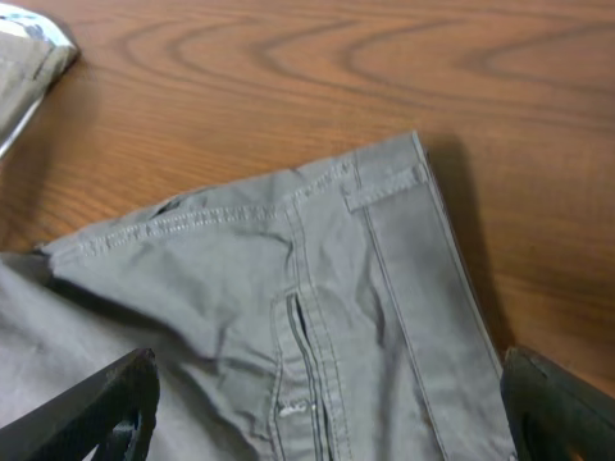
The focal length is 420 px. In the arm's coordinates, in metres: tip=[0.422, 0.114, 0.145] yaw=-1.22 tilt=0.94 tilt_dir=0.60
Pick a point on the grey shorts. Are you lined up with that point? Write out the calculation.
Grey shorts: at (283, 279)
Going straight down, the gripper lands at: (409, 411)
Error right in the picture ≈ -0.074 m
Error up in the picture ≈ 0.078 m
Picture right, in the arm's axes = (cos(yaw), sin(yaw)) = (cos(-1.22), sin(-1.22)) = (0.344, -0.939)
Picture up, in the arm's axes = (-sin(yaw), cos(yaw)) = (0.939, 0.344)
Move = error right × picture right + error up × picture up = -0.074 × (0.344, -0.939) + 0.078 × (0.939, 0.344) = (0.048, 0.096) m
Target = tip + move = (0.422, 0.114) + (0.048, 0.096) = (0.470, 0.210) m
Length of the move = √(0.048² + 0.096²) = 0.107 m
Lined up (within 0.02 m)? 0.107 ≥ 0.02, so no
